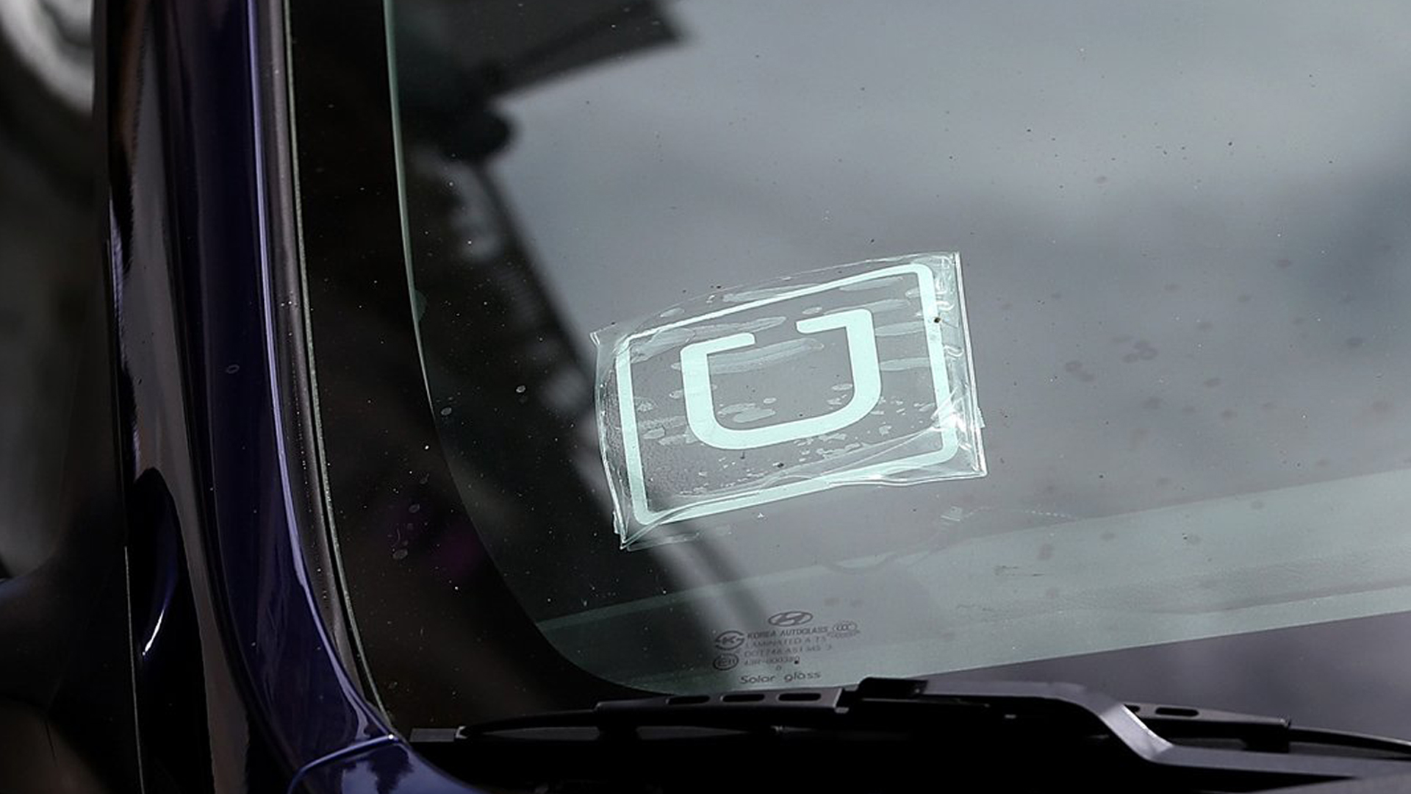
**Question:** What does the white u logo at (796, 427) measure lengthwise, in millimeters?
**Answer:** 67 mm, roughly.

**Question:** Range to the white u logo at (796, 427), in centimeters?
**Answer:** Looks like 84.9 cm.

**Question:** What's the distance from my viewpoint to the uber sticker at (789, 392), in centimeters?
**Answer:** I'd estimate 85.2 cm.

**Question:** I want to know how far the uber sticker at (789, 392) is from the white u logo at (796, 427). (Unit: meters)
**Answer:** About 0.013 m, straight-line.

